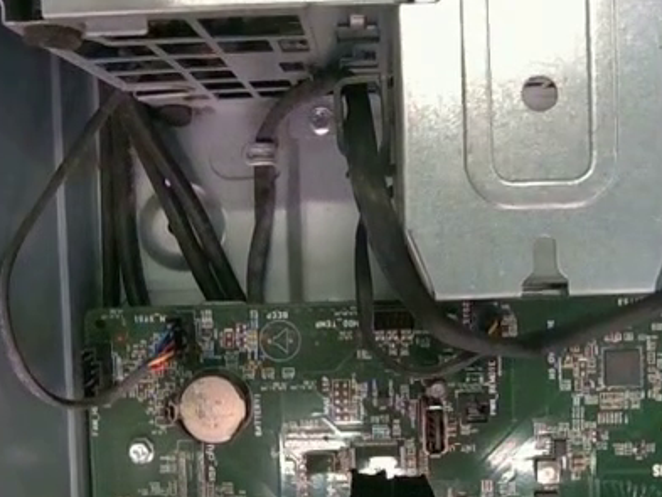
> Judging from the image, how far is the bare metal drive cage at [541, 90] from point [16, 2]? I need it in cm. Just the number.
9.9
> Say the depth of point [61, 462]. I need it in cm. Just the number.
19.6
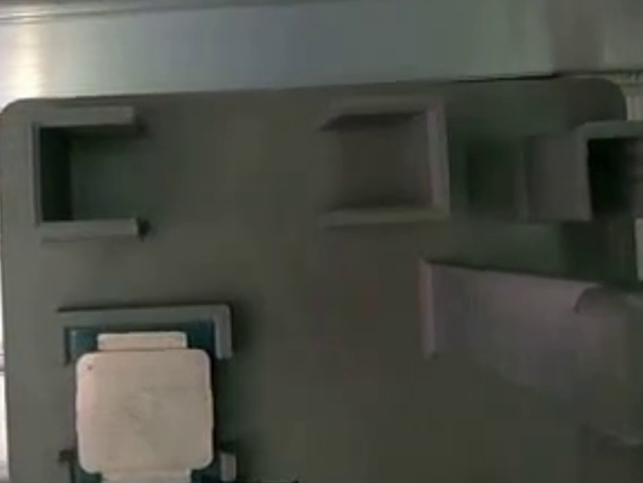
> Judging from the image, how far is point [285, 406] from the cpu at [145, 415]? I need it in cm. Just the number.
4.9
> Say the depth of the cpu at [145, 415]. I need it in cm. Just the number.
27.9
